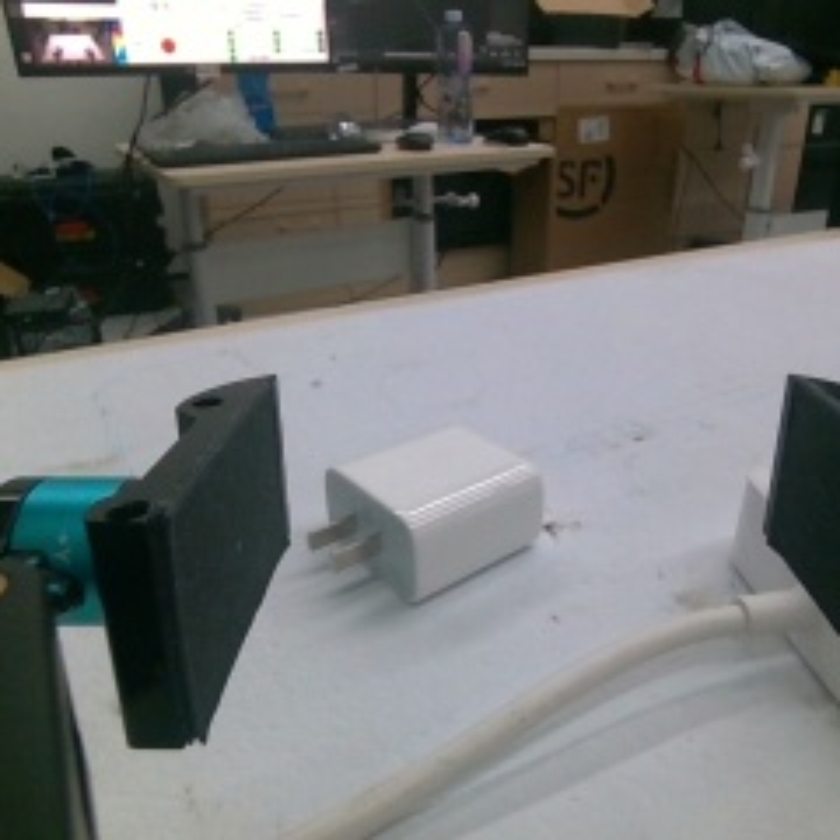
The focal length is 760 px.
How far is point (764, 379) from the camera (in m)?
0.358
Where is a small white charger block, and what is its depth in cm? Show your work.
Location: (439, 498)
Edges: (334, 550), (538, 476)
Apparent span = √((538 − 334)² + (550 − 476)²) = 217 px
True span ≈ 6.5 cm
Depth = focal length × true span ÷ apparent span = 760 × 6.5 ÷ 217 = 22.8 cm
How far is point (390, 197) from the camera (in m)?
2.304
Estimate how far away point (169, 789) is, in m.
0.160
